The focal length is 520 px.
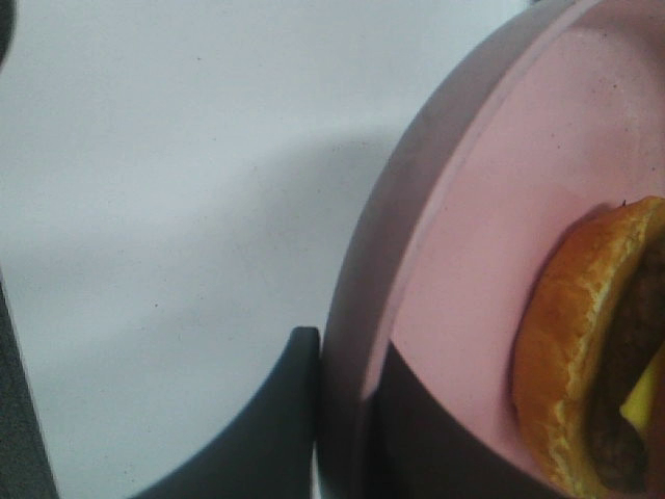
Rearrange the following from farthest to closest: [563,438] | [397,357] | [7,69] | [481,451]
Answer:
[7,69] → [563,438] → [397,357] → [481,451]

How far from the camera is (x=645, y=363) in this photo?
137mm

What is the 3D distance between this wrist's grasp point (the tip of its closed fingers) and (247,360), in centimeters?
17.5

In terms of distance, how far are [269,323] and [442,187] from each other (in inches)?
8.62

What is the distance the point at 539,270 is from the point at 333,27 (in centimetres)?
18.2

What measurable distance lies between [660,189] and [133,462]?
0.26 m

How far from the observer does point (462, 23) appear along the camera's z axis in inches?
13.25

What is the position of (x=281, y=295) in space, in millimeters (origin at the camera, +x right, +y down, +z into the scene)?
(-29, 37, 290)

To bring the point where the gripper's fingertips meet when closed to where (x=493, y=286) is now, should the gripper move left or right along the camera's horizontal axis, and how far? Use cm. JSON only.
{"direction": "right", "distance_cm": 4.6}

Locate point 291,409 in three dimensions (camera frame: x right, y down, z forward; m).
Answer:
(-0.006, 0.028, 0.082)

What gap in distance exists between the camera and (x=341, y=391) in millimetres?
91

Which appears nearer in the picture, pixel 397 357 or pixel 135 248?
pixel 397 357

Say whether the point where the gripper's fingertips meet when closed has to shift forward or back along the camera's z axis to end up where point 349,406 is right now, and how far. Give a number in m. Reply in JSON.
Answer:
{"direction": "back", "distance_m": 0.031}

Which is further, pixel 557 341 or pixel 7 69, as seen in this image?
pixel 7 69

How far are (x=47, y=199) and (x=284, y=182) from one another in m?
0.11

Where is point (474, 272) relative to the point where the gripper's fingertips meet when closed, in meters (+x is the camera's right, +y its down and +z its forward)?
(0.039, -0.019, 0.024)

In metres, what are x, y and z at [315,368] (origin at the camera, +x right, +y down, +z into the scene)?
(-0.003, 0.026, 0.097)

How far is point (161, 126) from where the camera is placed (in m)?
0.24

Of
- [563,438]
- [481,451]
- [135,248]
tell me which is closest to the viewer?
[481,451]

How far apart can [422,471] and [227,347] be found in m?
0.22

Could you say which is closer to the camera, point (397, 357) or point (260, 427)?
point (260, 427)

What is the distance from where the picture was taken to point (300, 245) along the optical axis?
0.29 metres

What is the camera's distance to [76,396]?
23.6 cm

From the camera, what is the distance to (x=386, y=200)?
9.5cm

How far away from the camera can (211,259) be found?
262mm

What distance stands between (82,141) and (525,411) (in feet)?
0.65

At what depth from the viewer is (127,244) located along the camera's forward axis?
0.24m
